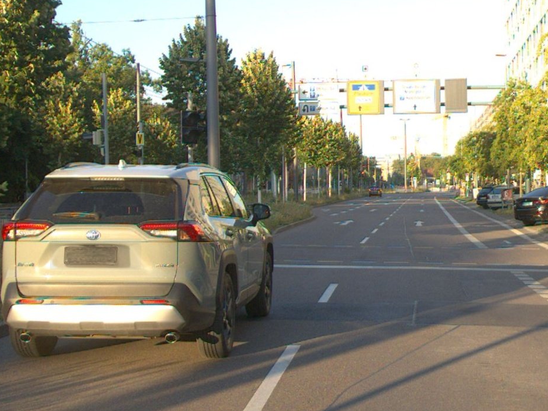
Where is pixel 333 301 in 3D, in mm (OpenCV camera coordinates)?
(783, 1197, 12542)

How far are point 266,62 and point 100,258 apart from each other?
36.8 meters

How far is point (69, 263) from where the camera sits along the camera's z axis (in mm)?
7660

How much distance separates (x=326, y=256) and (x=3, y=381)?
13.5 metres

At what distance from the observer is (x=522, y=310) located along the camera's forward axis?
1129cm

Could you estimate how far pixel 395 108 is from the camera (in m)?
55.3

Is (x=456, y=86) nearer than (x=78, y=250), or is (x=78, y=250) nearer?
(x=78, y=250)

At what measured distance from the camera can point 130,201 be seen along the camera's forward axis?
7551mm

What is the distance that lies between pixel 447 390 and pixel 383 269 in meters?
10.6

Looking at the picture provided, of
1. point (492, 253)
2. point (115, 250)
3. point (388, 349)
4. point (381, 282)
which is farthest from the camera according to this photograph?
point (492, 253)

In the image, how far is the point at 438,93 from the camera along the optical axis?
180 feet

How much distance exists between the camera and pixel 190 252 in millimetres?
7480

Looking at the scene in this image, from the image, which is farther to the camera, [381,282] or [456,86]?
[456,86]

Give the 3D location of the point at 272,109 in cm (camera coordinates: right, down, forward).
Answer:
(-7, -412, 4317)

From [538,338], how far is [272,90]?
34.4m

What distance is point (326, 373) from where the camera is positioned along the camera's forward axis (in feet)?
25.1

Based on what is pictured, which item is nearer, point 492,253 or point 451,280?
point 451,280

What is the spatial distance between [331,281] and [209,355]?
24.4 feet

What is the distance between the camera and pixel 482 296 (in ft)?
42.3

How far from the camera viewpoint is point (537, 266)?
60.6 ft

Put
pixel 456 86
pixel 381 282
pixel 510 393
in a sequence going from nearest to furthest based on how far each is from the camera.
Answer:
pixel 510 393 → pixel 381 282 → pixel 456 86

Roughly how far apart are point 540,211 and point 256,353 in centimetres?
2783

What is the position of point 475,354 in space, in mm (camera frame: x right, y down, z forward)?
(1778, 1262, 8330)
